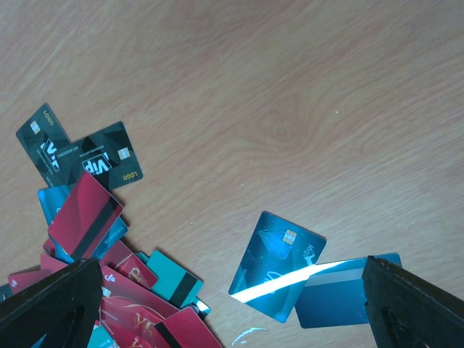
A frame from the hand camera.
Question: Sorting detections by x ascending, would the red card near (89, 212) come before or after an object sitting exactly at the image centre?
a: before b: after
Answer: a

Question: Relative to the gripper, which way, right or left in the camera view, is the glossy blue VIP card near (283, 249)'s sideways misalignment?
a: left b: right
Answer: b

Question: Suppose someone at the camera is told the glossy blue VIP card near (283, 249) is rightward of the red card near (89, 212). Were they told the truth?
a: yes b: no
Answer: a

Question: To centre the blue chip card near (52, 197) in the photo, should the camera be panned left or right?
a: left b: right
Answer: a

Question: In which direction, right or left, would the blue chip card near (52, 197) travel across the frame if it were brought toward the middle?
a: right b: left
Answer: a

